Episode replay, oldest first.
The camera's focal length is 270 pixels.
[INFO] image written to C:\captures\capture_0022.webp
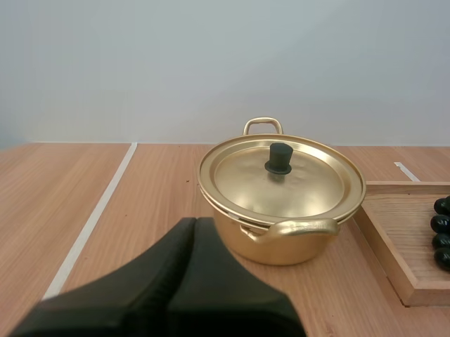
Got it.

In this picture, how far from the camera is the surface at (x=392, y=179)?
Roughly 412 millimetres.
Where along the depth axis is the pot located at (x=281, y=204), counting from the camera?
Roughly 249 millimetres.
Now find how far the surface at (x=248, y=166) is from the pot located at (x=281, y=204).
Roughly 64 millimetres.
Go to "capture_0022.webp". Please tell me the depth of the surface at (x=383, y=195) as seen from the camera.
Roughly 362 millimetres.
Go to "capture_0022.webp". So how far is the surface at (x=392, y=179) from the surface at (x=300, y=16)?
Roughly 277 millimetres.
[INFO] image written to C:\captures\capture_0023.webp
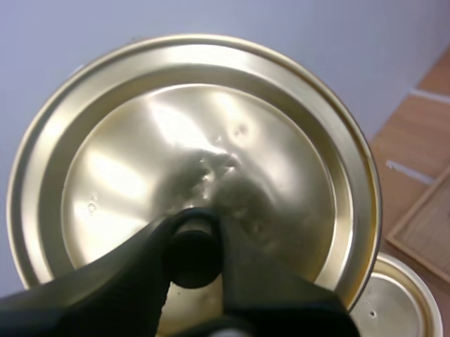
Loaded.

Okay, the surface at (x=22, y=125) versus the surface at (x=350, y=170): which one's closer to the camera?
The surface at (x=350, y=170).
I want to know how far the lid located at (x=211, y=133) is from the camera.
Roughly 142 millimetres.
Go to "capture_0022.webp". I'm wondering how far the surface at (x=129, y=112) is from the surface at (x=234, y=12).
Roughly 230 millimetres.
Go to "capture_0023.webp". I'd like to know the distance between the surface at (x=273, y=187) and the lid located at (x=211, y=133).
Roughly 42 millimetres.
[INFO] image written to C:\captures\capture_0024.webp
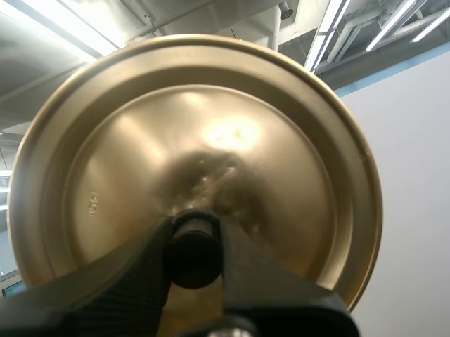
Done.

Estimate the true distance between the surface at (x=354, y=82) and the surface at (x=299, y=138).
Roughly 4615 millimetres.
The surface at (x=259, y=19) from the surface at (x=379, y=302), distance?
Roughly 3008 millimetres.
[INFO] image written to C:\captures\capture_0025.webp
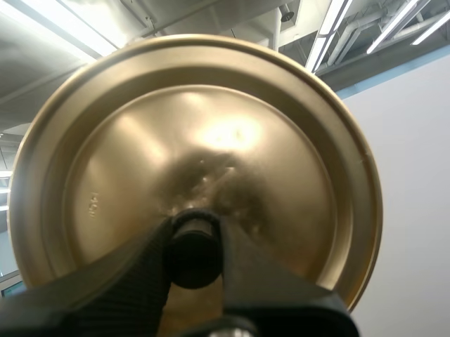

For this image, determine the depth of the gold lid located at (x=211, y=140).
Roughly 129 millimetres.
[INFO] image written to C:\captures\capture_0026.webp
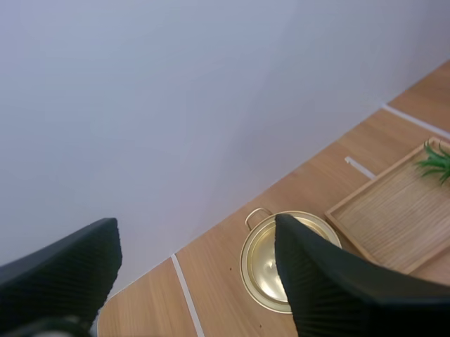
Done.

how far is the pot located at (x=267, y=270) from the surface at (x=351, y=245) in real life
Roughly 157 millimetres.
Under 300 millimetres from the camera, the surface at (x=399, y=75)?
No.
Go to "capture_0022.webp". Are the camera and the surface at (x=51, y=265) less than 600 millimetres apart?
Yes.
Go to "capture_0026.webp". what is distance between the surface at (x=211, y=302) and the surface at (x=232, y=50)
Roughly 453 millimetres.
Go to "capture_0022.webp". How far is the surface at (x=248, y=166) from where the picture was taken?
Roughly 297 millimetres.
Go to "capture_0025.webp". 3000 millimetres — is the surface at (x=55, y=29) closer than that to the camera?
Yes.
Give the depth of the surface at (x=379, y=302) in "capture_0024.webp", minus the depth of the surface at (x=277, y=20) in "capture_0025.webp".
-2449 millimetres.
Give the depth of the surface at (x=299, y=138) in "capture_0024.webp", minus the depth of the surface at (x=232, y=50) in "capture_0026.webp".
-267 millimetres.
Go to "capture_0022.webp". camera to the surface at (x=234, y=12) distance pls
Roughly 383 millimetres.
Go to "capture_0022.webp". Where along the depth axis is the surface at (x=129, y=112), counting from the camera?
Roughly 459 millimetres.
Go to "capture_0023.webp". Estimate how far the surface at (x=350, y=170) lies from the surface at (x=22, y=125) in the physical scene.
Roughly 256 millimetres.
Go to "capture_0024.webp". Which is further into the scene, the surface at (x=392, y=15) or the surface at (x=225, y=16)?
The surface at (x=392, y=15).
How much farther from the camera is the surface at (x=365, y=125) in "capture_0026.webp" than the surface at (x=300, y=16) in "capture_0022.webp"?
244 millimetres.
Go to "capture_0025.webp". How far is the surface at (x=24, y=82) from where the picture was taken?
Roughly 2315 millimetres.
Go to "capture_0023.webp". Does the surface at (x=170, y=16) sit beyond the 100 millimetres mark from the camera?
Yes.
